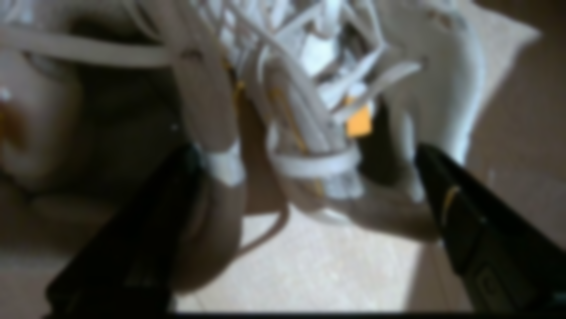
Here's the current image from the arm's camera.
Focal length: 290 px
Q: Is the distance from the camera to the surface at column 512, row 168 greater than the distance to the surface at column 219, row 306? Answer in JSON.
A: {"answer": true}
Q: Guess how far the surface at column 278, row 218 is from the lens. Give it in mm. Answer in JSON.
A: {"answer_mm": 233}
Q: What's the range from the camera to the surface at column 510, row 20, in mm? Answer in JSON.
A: {"answer_mm": 264}
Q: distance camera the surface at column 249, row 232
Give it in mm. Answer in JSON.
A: {"answer_mm": 229}
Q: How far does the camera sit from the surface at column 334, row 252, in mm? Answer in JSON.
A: {"answer_mm": 249}
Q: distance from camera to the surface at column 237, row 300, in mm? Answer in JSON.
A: {"answer_mm": 233}
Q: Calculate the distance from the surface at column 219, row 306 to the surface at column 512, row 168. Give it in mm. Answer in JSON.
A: {"answer_mm": 315}
